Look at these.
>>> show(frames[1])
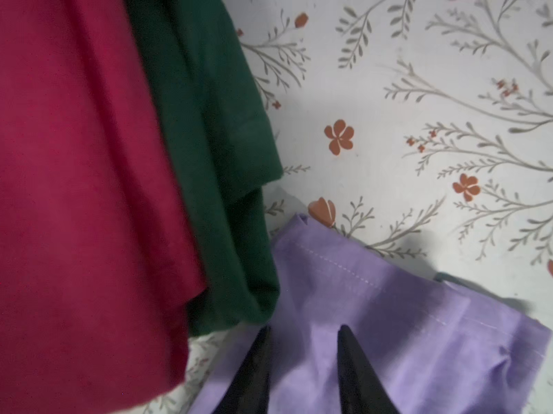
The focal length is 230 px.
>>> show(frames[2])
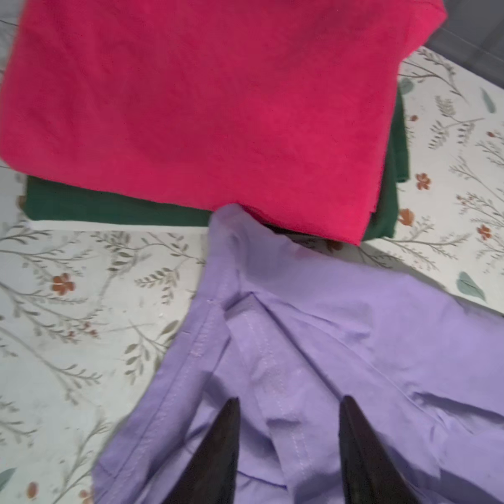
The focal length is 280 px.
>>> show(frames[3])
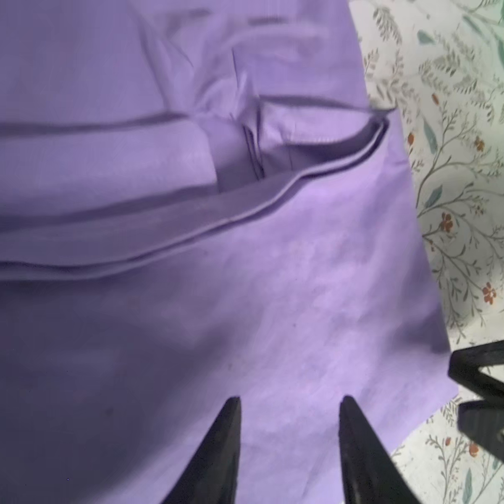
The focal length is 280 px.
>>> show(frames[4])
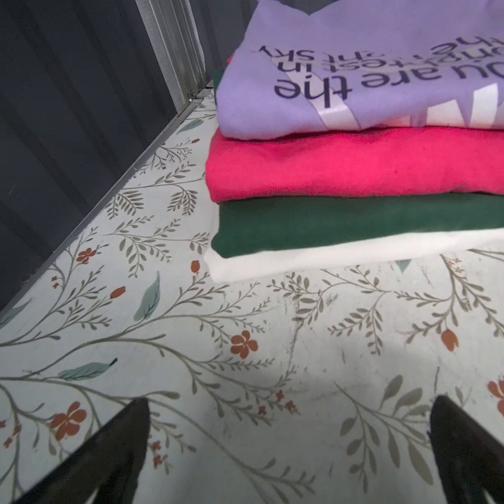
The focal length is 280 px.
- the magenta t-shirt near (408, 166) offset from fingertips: 59 mm to the right / 61 mm up / 75 mm forward
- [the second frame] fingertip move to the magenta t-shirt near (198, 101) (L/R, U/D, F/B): 50 mm to the left / 87 mm up / 125 mm forward
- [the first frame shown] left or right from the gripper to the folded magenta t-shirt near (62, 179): Left
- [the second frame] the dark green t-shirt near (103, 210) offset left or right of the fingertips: 112 mm to the left
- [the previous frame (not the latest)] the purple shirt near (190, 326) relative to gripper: 41 mm to the left / 5 mm up / 36 mm forward
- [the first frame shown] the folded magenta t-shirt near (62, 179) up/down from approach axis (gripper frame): 69 mm up
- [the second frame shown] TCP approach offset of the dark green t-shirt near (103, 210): 107 mm
